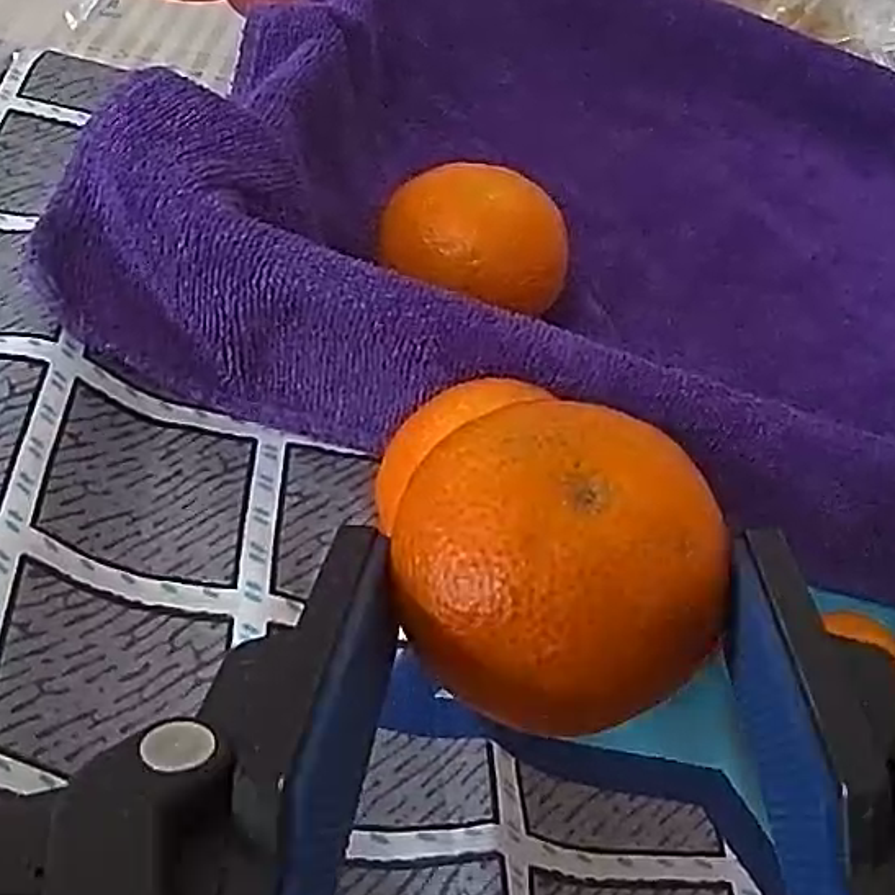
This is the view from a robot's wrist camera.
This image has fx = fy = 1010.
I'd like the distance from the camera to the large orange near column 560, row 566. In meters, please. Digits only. 0.101
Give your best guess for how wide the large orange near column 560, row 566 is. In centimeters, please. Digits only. 3.7
